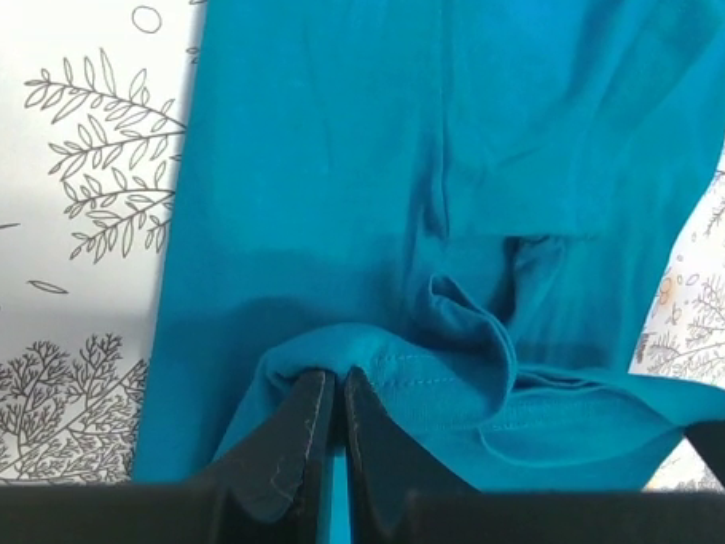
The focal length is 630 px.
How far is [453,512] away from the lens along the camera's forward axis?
0.103 ft

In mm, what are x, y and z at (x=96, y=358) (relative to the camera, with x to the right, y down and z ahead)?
(-65, 21, 150)

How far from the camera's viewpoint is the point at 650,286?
0.923 ft

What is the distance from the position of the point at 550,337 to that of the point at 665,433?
0.175 ft

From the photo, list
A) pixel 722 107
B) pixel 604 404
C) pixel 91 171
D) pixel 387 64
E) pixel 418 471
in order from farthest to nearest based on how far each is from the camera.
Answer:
pixel 722 107 > pixel 604 404 > pixel 387 64 > pixel 91 171 > pixel 418 471

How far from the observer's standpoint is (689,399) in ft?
0.711

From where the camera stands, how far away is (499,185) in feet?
0.629

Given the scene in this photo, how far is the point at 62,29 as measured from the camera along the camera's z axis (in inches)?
5.08

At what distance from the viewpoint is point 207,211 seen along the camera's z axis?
15.5 centimetres

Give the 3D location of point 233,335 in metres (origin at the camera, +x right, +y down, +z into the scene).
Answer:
(-0.035, 0.017, 0.169)

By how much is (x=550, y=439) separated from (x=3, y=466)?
157mm

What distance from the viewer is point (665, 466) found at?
0.359 m

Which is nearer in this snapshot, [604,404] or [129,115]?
[129,115]

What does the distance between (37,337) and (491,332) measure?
0.418ft

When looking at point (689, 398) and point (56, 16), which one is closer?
point (56, 16)

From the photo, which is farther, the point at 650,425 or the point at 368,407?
the point at 650,425

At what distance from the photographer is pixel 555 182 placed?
20.0cm

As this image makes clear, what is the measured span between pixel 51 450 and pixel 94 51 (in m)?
0.095

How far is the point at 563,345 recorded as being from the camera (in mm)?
255

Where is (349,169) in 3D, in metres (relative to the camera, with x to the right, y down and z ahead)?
(-0.004, -0.028, 0.173)

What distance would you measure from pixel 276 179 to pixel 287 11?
40 mm

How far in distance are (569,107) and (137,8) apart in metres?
0.132

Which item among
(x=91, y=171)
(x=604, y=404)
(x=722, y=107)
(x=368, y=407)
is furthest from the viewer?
(x=722, y=107)
